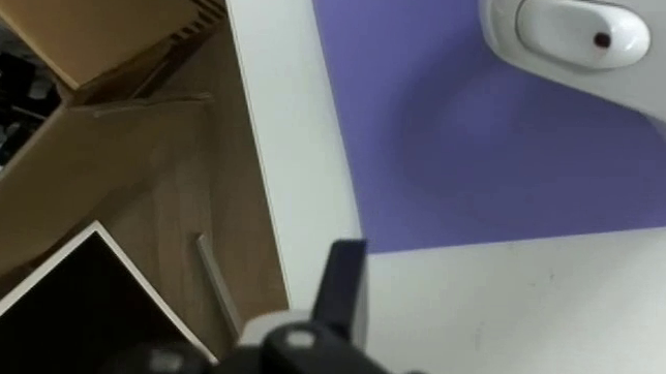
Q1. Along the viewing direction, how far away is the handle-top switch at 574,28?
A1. 19.7 cm

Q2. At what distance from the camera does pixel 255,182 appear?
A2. 122.6 cm

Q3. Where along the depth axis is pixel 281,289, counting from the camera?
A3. 129.1 cm

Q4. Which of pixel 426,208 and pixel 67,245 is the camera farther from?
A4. pixel 67,245

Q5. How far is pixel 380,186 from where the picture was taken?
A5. 41.3 cm

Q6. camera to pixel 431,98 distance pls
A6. 38.8 cm

